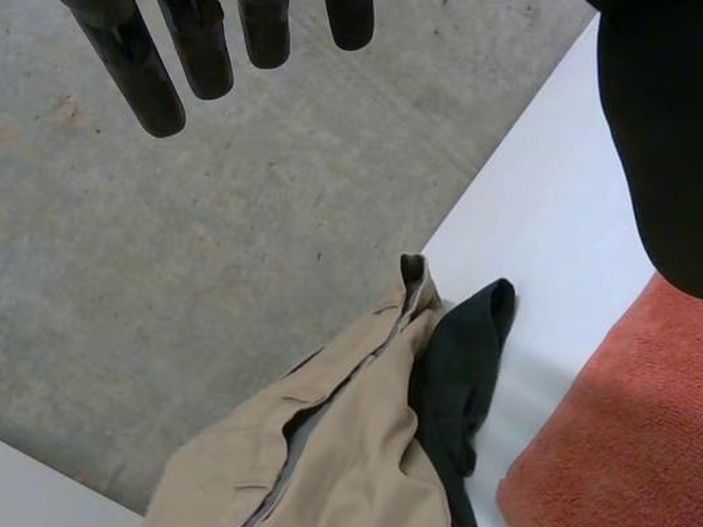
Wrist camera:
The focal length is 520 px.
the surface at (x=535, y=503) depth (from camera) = 27.3 cm
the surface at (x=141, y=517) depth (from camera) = 61.6 cm
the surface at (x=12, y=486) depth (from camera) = 55.0 cm
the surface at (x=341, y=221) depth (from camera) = 63.4 cm
